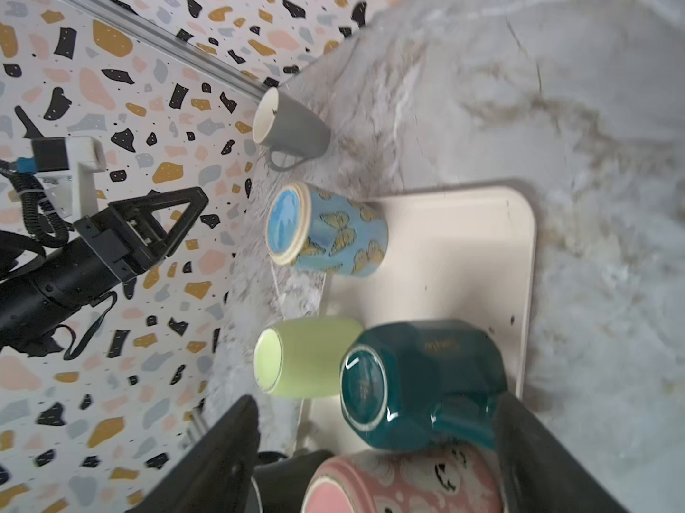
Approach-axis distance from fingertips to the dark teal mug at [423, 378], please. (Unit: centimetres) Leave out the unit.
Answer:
7.5
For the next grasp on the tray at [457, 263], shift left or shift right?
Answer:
right
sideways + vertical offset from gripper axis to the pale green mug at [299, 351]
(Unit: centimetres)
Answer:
left 7.1, down 15.1
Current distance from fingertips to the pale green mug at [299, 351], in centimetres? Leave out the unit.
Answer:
23.6
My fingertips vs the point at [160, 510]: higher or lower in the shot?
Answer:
higher
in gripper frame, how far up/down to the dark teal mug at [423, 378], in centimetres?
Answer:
down 7.8
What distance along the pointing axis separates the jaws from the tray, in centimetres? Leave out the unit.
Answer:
19.2
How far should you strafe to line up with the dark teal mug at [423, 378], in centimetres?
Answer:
right 3.0
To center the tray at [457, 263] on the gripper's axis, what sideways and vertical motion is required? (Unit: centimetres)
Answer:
right 7.9, down 7.6
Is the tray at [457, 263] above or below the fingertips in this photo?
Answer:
above
